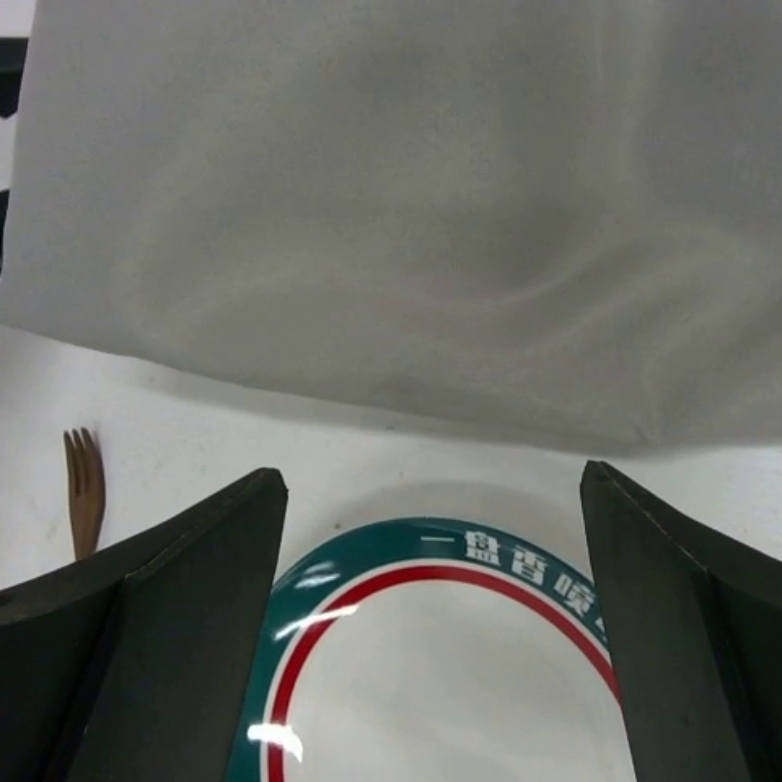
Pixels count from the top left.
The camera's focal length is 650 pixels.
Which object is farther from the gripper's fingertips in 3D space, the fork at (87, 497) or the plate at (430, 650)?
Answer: fork
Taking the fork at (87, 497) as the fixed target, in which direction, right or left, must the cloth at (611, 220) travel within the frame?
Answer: left
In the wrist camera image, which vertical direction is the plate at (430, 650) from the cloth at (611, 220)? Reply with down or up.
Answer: down
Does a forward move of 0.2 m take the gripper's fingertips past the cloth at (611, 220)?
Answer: Yes
